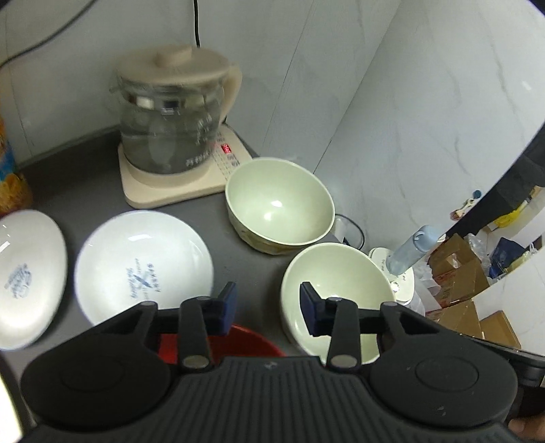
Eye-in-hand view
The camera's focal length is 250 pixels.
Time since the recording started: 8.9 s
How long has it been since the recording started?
8.9 seconds

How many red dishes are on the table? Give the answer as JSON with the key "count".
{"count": 1}

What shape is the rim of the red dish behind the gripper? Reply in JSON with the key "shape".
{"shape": "round"}

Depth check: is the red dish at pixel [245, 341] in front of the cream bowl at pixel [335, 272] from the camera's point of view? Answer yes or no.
Yes

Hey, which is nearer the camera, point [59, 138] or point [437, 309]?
Point [59, 138]

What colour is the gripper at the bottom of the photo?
The gripper is black.

